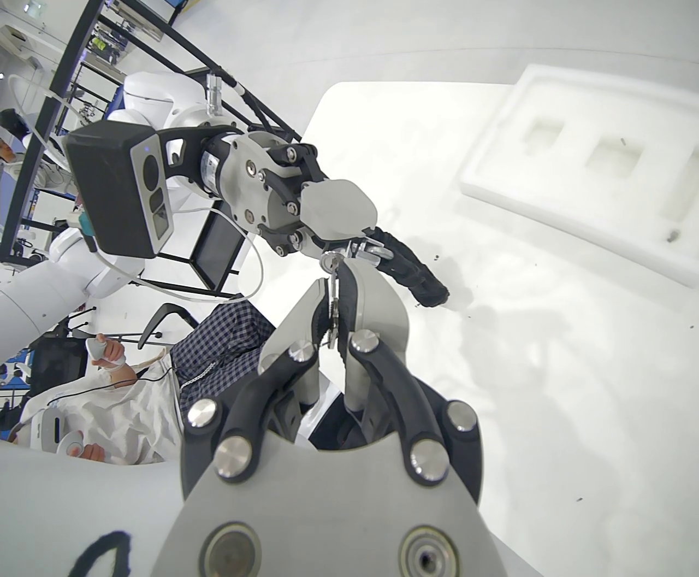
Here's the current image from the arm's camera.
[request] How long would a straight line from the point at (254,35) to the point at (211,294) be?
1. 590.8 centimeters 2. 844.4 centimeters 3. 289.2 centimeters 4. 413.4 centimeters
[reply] 3. 289.2 centimeters
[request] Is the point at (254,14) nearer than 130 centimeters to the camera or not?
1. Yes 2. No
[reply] 2. No
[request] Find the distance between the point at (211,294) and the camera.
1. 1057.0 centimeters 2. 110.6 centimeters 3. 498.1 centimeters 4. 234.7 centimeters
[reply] 2. 110.6 centimeters
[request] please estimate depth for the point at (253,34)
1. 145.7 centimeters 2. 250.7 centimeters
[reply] 2. 250.7 centimeters
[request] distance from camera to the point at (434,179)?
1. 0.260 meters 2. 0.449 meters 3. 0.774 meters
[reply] 2. 0.449 meters
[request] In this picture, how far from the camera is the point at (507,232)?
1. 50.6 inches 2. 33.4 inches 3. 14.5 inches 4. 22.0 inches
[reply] 3. 14.5 inches
